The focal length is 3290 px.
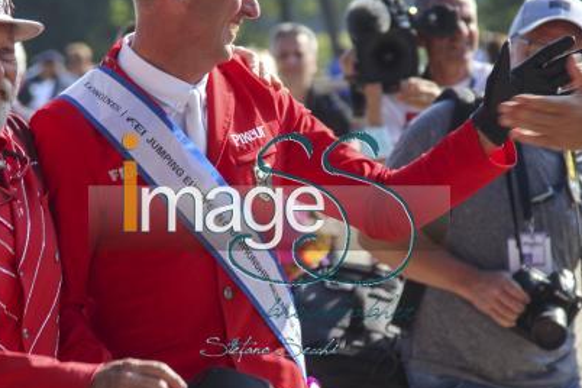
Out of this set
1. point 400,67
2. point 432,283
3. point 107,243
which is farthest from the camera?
point 400,67

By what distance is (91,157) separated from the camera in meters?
7.04

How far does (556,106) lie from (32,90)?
108 ft

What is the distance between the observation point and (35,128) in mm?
7215

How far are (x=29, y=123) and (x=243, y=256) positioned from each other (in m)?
0.57

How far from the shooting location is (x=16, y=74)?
7.03 m

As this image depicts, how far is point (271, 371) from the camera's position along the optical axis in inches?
283

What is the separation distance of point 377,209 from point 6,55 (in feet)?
3.56

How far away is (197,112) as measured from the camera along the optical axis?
23.9 feet

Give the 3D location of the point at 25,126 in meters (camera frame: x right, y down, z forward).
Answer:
(-0.58, -0.15, 7.21)

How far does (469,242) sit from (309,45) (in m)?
10.6

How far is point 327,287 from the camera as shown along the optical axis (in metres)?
8.83

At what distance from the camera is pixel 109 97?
23.6ft

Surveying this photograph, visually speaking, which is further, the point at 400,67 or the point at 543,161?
the point at 400,67

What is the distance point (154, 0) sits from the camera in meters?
7.21

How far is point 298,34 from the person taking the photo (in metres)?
19.8

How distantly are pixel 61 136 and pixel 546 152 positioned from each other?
2.43m

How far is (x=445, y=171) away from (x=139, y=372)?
157 cm

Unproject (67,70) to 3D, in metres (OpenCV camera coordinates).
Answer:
(-2.79, -1.54, 41.08)

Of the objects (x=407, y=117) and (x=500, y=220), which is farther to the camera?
(x=407, y=117)

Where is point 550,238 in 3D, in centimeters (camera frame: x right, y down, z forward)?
(72, 12, 915)

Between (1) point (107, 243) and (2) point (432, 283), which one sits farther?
(2) point (432, 283)

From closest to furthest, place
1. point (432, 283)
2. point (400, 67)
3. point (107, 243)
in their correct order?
1. point (107, 243)
2. point (432, 283)
3. point (400, 67)
